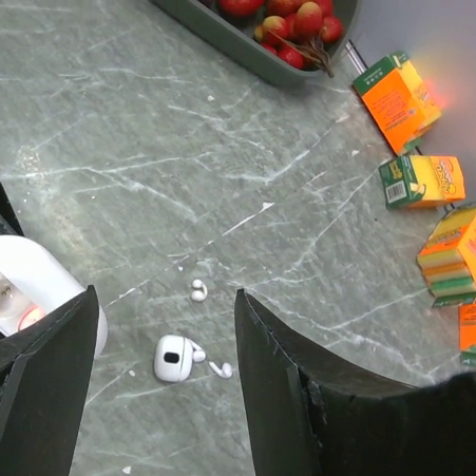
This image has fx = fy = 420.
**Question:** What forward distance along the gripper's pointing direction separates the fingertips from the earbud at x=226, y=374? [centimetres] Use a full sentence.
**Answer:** Measured along the approach axis, the fingertips are short of the earbud at x=226, y=374 by 13.4 cm.

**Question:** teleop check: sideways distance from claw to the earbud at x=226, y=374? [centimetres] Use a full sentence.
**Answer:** The left/right displacement of the earbud at x=226, y=374 relative to the tool tip is 6.4 cm right.

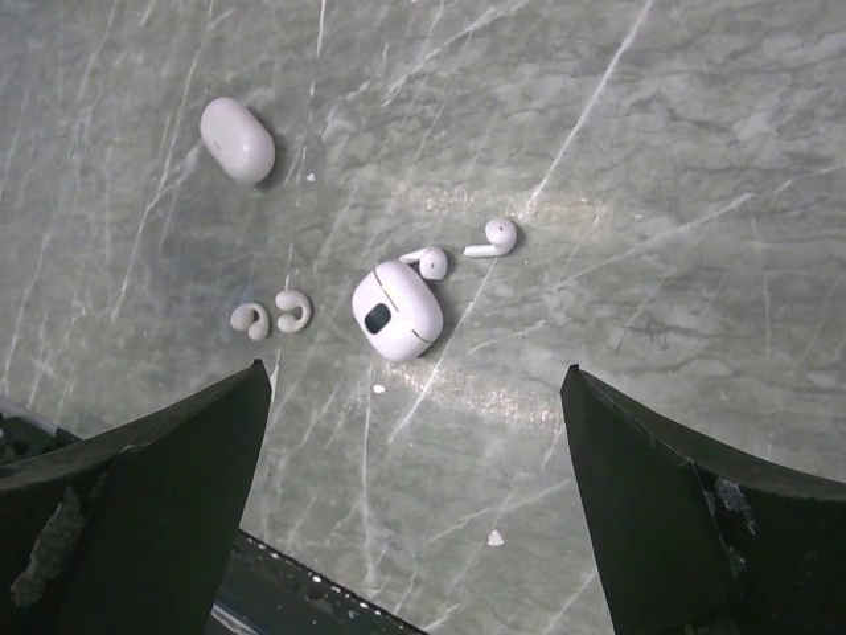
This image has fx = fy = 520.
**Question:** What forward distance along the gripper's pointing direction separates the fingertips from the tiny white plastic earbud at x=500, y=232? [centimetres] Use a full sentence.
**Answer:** Measured along the approach axis, the fingertips are short of the tiny white plastic earbud at x=500, y=232 by 11.9 cm.

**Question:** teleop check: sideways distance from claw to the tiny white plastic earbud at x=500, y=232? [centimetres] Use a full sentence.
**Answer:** The left/right displacement of the tiny white plastic earbud at x=500, y=232 relative to the tool tip is 3.8 cm right.

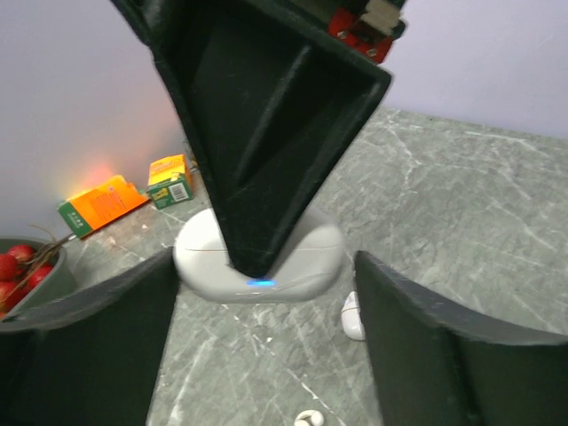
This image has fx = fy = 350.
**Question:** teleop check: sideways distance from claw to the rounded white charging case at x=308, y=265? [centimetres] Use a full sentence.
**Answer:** The left/right displacement of the rounded white charging case at x=308, y=265 relative to the tool tip is 1.6 cm right.

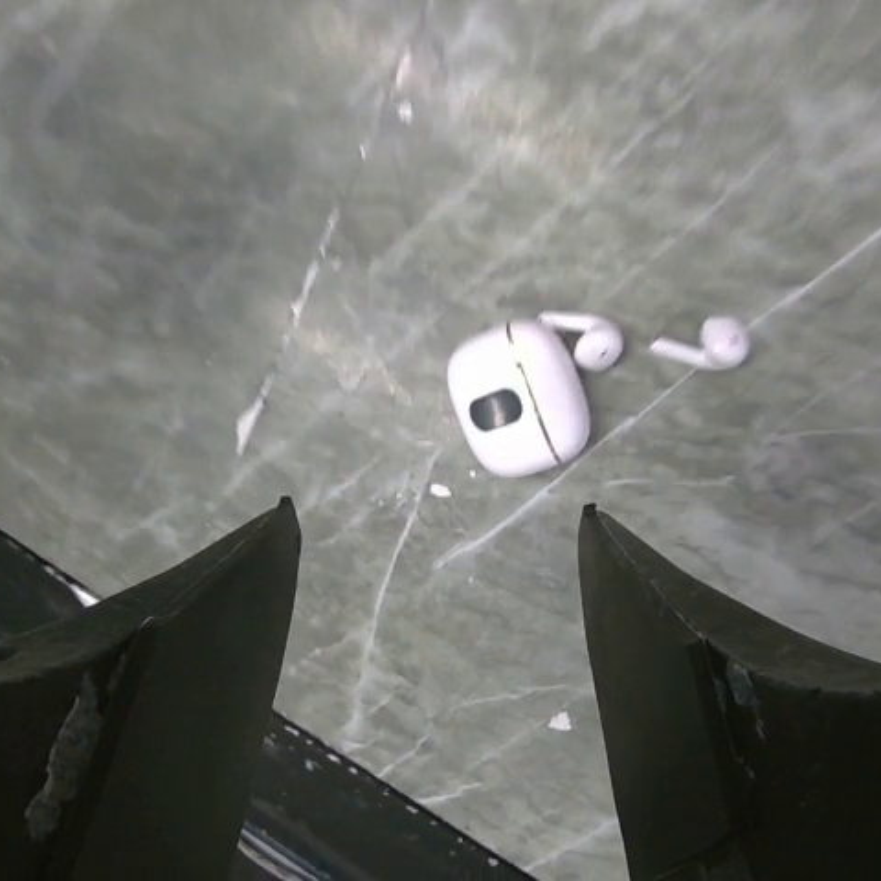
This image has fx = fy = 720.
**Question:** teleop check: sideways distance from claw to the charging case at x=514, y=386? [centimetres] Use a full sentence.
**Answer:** The left/right displacement of the charging case at x=514, y=386 relative to the tool tip is 2.3 cm right.

